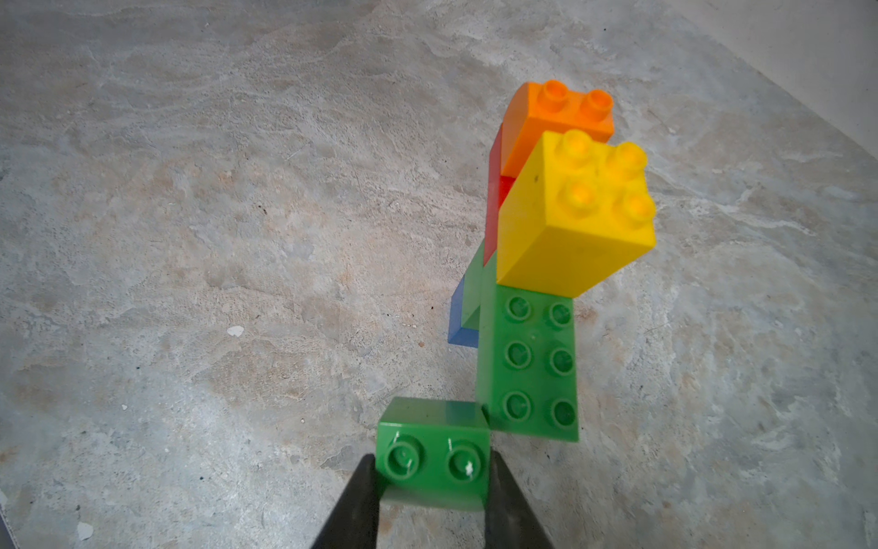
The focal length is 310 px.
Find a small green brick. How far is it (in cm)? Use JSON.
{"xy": [434, 435], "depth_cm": 8.6}
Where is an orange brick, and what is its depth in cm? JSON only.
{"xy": [544, 107], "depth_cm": 10.8}
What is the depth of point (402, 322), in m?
0.212
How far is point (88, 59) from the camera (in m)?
0.261
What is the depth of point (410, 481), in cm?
8.5
